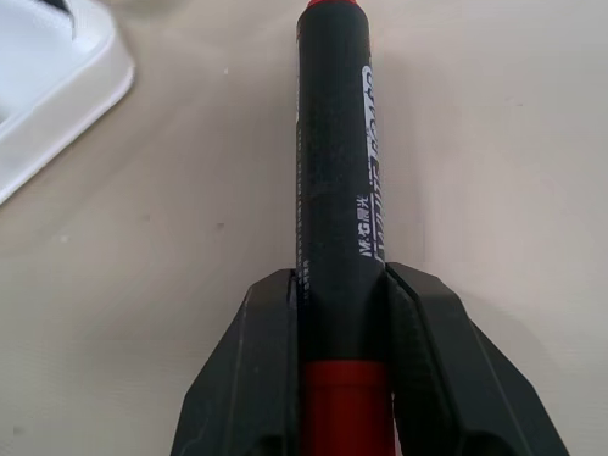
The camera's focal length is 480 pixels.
- Is the marker at (336, 232) less than 0.2 meters from the camera?
- yes
- How far into the scene is point (144, 85), counting from the camera?
- 0.141 meters
- Which is nearer to the camera, would you say: point (152, 120) or point (350, 22)?
- point (350, 22)
- Say the depth of point (483, 254).
- 0.111 meters
